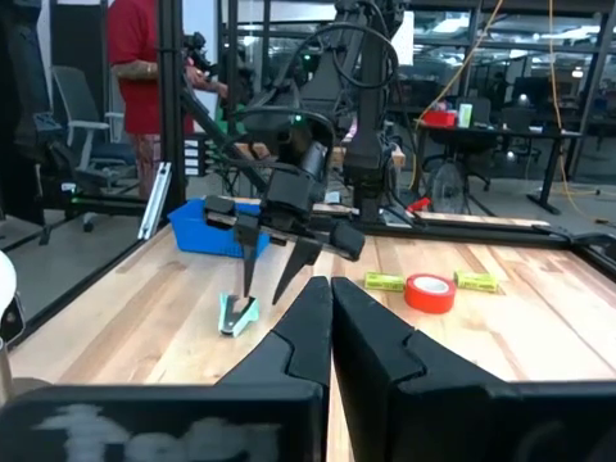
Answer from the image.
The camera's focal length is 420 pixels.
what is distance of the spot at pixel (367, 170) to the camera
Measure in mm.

712 millimetres

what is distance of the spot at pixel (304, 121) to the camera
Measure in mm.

438 millimetres

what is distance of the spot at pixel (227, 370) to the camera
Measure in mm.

383 millimetres

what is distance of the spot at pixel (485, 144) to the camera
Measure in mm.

3423 millimetres

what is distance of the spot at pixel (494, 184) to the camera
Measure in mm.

4196 millimetres

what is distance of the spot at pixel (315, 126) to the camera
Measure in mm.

455 millimetres

